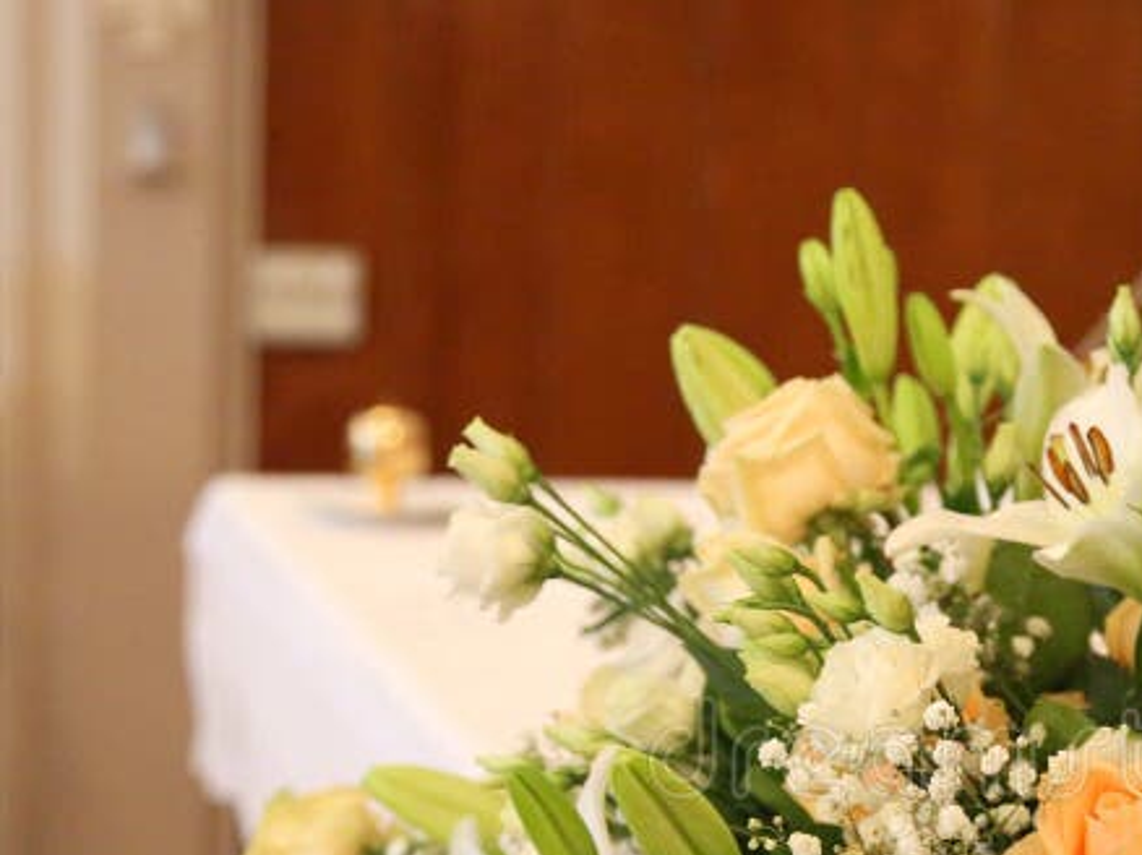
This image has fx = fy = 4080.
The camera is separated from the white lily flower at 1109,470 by 1.27 m.
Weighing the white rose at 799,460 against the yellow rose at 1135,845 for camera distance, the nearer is the yellow rose.
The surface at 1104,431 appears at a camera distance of 1.28 m.
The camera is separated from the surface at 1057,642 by 1.31 m.
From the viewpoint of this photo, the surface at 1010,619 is 1.30 m away.
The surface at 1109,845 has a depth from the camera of 1.15 m.
